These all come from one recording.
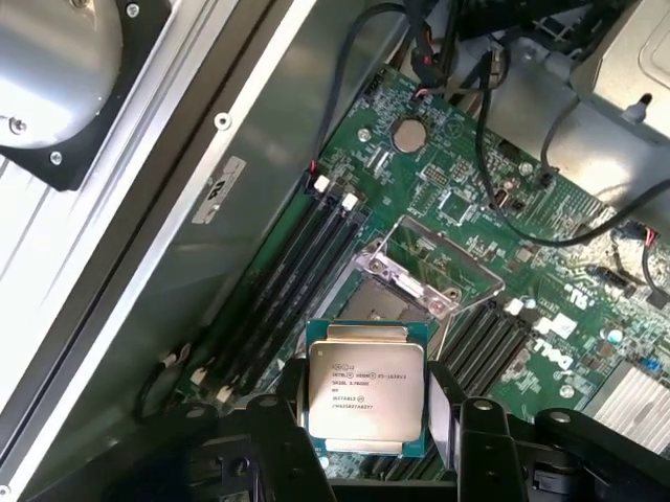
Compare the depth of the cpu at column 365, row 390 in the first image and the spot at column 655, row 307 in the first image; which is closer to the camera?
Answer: the cpu at column 365, row 390 in the first image
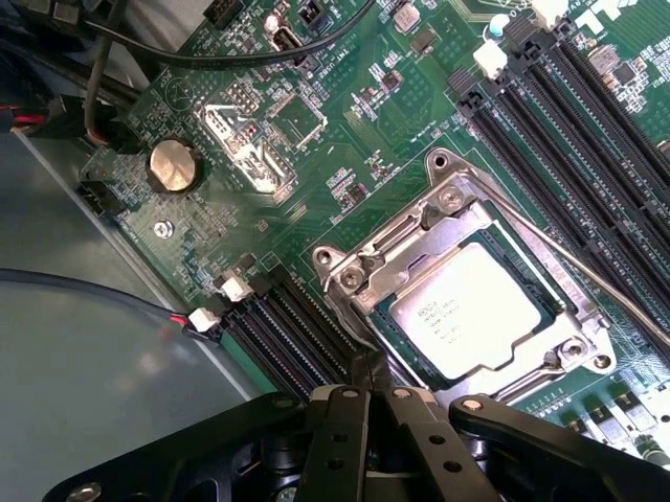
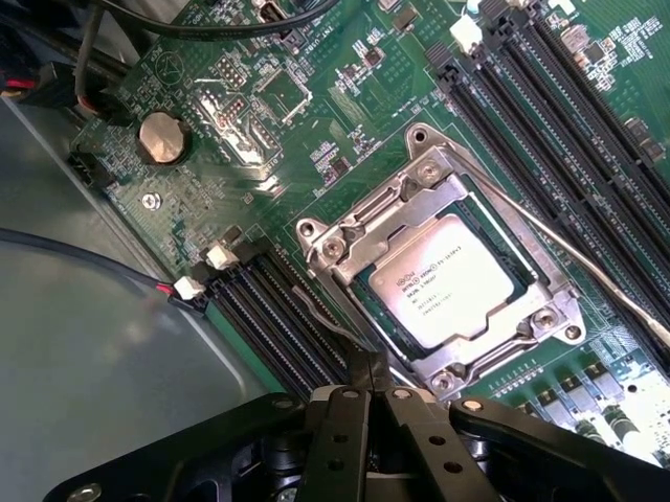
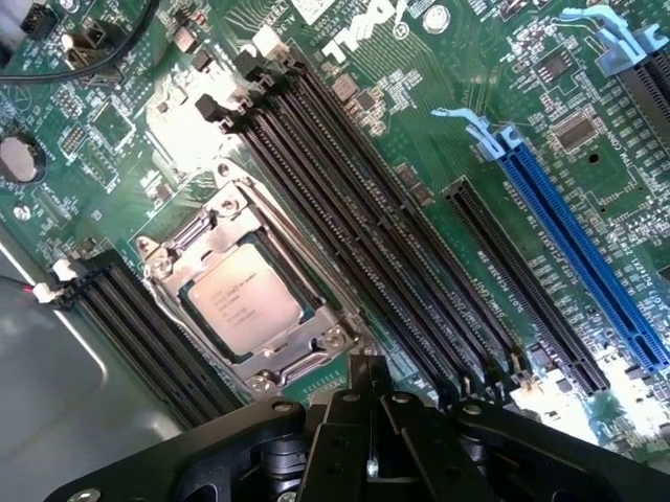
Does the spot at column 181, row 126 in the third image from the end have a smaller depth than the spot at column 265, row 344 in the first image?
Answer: yes
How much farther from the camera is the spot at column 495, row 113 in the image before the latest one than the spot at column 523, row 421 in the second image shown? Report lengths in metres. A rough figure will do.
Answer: 0.05 m
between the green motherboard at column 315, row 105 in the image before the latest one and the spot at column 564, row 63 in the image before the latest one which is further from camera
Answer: the green motherboard at column 315, row 105 in the image before the latest one
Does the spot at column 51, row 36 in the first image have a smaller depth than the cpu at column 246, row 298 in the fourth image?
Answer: no
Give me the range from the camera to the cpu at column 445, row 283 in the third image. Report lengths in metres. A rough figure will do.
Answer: 0.15 m
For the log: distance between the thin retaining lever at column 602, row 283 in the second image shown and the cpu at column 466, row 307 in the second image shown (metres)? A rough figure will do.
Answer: 0.04 m
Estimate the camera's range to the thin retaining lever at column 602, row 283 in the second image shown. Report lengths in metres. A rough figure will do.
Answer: 0.11 m
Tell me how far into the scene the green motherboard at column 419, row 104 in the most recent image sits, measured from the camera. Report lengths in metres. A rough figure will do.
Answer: 0.14 m
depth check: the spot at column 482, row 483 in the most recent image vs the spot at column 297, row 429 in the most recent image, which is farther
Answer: the spot at column 297, row 429 in the most recent image
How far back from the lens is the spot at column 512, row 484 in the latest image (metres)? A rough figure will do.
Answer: 0.09 m
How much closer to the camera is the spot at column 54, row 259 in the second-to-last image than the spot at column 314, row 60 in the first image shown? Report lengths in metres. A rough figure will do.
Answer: 0.03 m
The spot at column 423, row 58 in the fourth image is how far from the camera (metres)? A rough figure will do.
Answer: 0.13 m
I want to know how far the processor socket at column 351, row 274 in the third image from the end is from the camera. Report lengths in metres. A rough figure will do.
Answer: 0.16 m
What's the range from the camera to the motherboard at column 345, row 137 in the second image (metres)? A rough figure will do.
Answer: 0.15 m
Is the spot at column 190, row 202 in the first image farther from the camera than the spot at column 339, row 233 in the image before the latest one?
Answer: no
